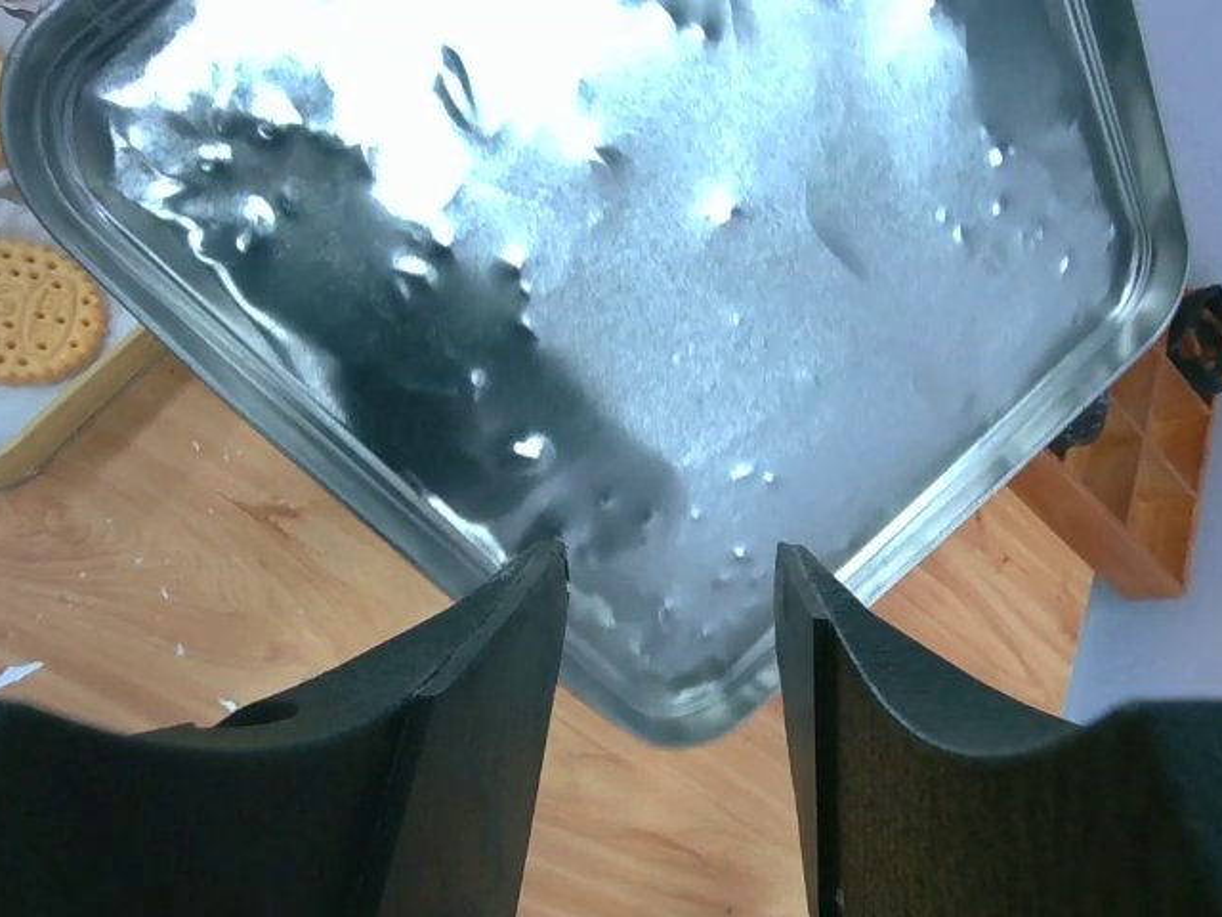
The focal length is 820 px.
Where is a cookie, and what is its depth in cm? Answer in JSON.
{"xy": [8, 304], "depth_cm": 26.5}
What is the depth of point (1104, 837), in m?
0.035
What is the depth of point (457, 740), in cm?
8.2
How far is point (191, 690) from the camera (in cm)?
29.3
